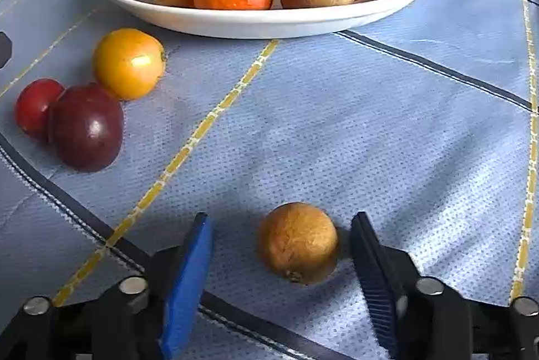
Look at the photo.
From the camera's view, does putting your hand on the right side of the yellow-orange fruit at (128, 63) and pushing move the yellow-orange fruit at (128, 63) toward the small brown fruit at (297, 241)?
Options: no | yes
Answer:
no
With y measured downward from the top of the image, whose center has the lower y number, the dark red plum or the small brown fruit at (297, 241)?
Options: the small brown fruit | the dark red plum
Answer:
the dark red plum
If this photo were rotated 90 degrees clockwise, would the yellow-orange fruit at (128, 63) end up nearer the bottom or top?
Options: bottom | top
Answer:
top
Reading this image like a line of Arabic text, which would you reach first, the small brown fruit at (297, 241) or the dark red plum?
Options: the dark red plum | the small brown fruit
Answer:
the small brown fruit
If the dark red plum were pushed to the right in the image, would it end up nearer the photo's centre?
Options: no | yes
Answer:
yes
